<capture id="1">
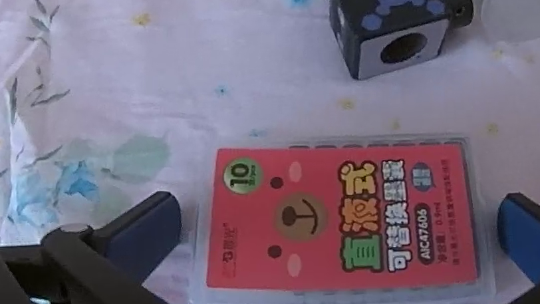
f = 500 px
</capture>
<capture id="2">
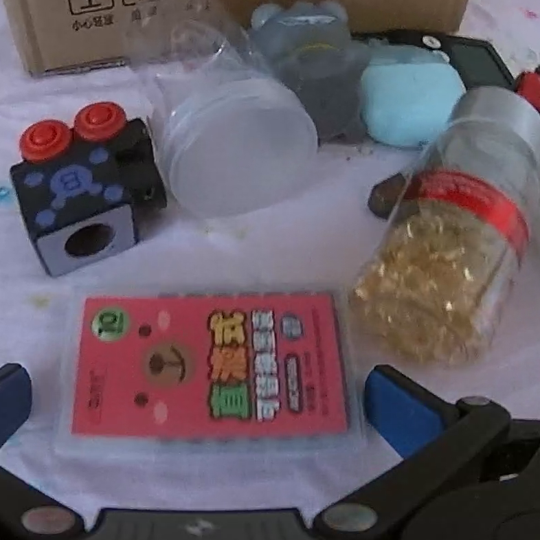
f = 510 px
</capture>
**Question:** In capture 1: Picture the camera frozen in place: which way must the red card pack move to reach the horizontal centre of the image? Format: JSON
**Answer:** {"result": "left"}

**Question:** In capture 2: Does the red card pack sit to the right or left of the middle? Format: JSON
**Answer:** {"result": "left"}

